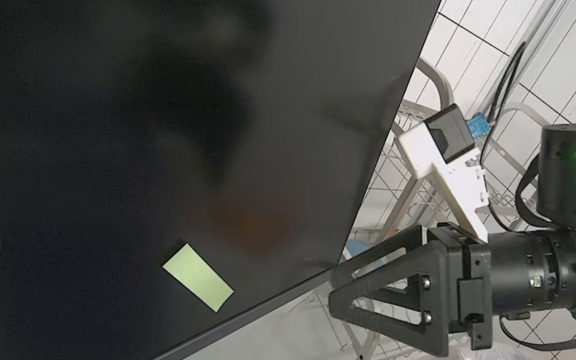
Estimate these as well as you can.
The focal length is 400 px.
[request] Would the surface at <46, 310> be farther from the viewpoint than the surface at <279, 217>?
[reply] No.
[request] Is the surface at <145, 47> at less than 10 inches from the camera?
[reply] Yes.
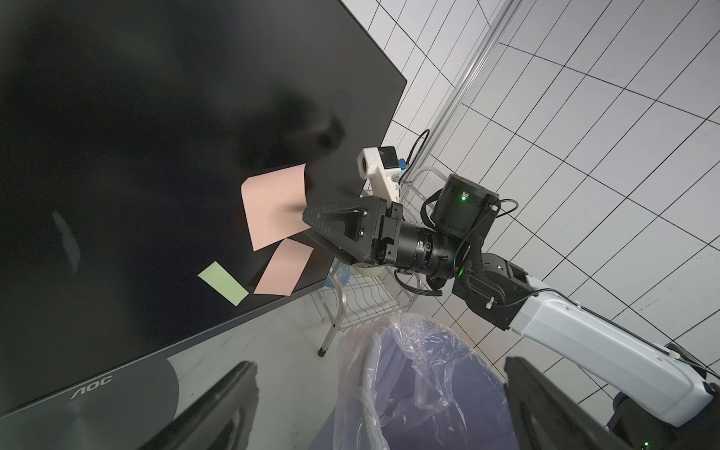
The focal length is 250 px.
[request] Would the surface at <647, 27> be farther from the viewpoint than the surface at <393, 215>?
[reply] Yes.
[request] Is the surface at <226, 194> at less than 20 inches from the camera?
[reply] Yes.
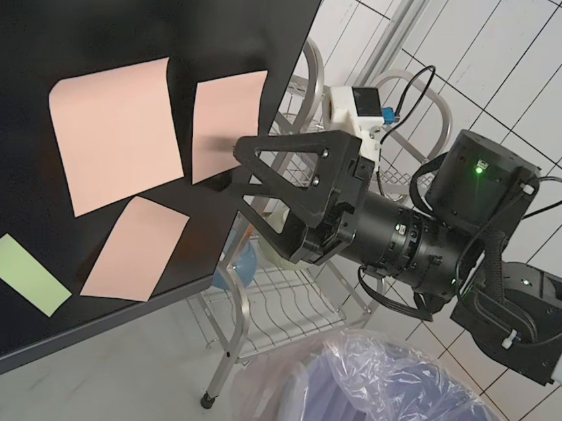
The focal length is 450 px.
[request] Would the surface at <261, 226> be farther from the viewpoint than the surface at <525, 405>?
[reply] No.
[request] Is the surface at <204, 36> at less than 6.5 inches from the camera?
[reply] No.
